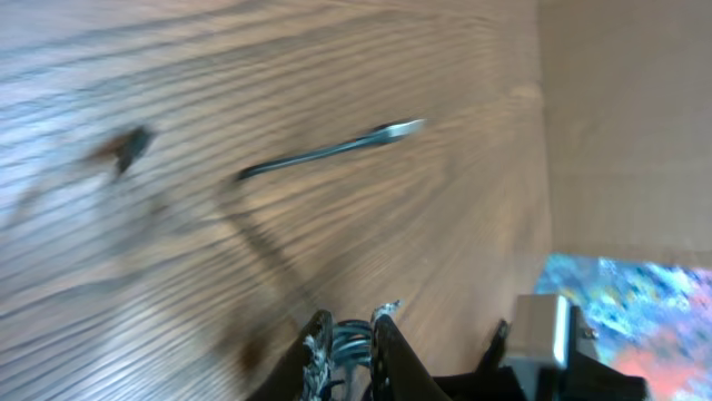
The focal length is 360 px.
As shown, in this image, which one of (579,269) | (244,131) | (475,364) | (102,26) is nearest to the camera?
(102,26)

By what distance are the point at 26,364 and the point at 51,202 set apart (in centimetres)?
6.7

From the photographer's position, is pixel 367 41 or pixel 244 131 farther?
pixel 367 41

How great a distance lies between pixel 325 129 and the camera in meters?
0.279

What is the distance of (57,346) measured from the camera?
0.505ft

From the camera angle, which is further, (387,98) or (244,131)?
(387,98)

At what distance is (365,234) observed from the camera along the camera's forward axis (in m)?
0.321

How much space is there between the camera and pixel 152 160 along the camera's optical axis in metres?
0.182

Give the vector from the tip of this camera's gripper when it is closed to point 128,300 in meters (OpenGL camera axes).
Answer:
(-0.111, -0.015, -0.080)

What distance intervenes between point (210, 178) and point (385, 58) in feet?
0.697

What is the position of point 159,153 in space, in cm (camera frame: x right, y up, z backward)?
(-10.2, 2.5, -18.5)

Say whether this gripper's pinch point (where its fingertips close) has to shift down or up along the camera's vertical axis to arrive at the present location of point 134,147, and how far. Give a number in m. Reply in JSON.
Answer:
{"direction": "up", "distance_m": 0.060}

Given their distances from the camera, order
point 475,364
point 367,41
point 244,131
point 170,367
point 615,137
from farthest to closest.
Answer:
1. point 615,137
2. point 475,364
3. point 367,41
4. point 244,131
5. point 170,367

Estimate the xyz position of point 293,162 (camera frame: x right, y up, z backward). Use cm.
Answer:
(-4.5, 2.8, -25.5)

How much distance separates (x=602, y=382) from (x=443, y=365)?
1.004ft

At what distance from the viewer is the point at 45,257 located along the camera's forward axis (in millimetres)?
150

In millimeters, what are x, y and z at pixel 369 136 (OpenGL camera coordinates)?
(12, 58, -324)

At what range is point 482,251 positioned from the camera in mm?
544

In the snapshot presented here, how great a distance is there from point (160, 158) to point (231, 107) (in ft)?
0.174

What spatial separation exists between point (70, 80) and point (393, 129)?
25.5cm

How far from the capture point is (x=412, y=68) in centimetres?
37.8

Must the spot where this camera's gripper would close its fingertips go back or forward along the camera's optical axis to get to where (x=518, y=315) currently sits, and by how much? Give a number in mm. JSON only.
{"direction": "forward", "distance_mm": 90}

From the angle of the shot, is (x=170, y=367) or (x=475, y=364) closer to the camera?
(x=170, y=367)

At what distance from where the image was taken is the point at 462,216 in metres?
0.484

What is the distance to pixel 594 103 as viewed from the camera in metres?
0.780

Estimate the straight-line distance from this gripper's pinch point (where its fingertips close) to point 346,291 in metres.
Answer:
0.211

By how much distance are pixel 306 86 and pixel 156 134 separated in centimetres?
11.4
